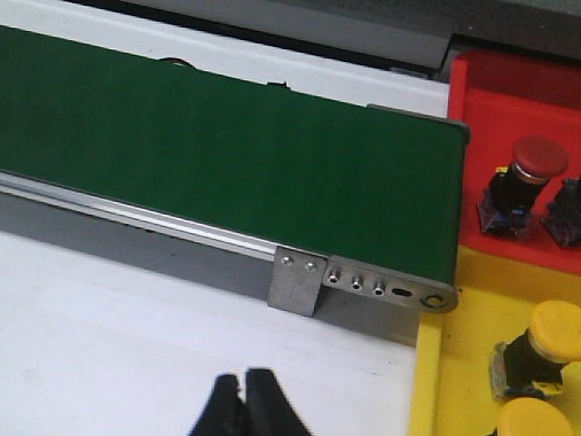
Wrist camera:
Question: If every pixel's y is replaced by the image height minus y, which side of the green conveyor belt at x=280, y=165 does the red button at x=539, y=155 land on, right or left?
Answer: right

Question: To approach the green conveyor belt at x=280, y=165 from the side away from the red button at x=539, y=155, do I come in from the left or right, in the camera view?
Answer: left

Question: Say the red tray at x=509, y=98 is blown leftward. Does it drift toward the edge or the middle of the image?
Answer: the middle

